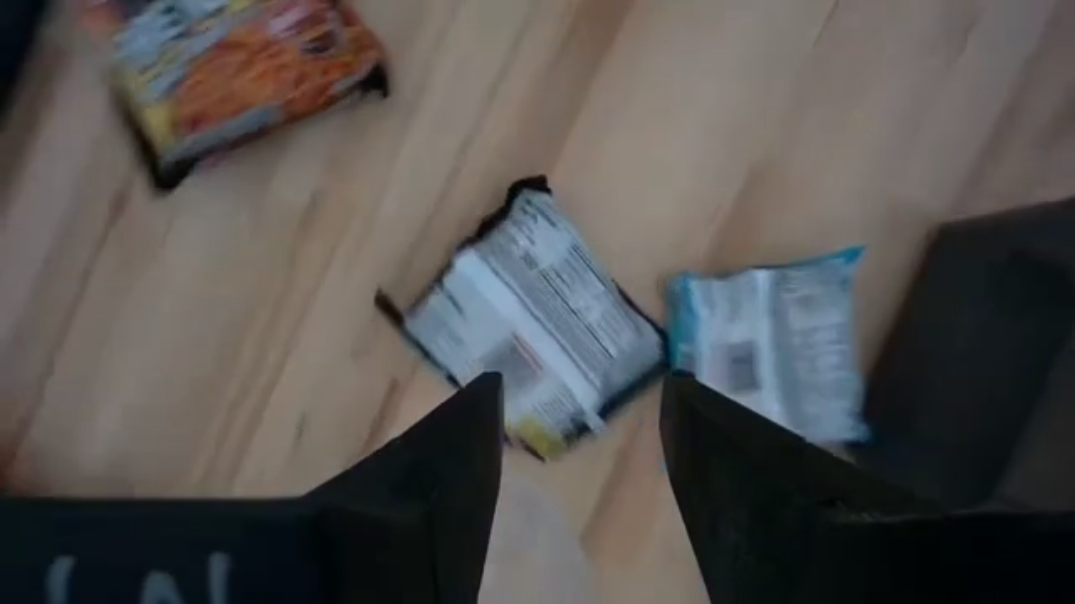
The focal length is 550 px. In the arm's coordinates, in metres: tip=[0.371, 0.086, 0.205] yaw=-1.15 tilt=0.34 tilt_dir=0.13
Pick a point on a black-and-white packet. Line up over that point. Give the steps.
Black-and-white packet: at (529, 324)
Spot straight below the gripper: (529, 338)
Error right in the image ≈ 0.000 m
Error up in the image ≈ 0.008 m
Image right, in the arm's axes = (cos(yaw), sin(yaw)) = (cos(-1.15), sin(-1.15)) = (0.408, -0.913)
Image up, in the arm's axes = (-sin(yaw), cos(yaw)) = (0.913, 0.408)
Move = error right × image right + error up × image up = 0.000 × (0.408, -0.913) + 0.008 × (0.913, 0.408) = (0.007, 0.003) m
New position = tip + move = (0.371, 0.086) + (0.007, 0.003) = (0.378, 0.089) m
Length of the move = √(0.007² + 0.003²) = 0.008 m
Already lined up (within 0.02 m)? 0.008 < 0.02, so yes
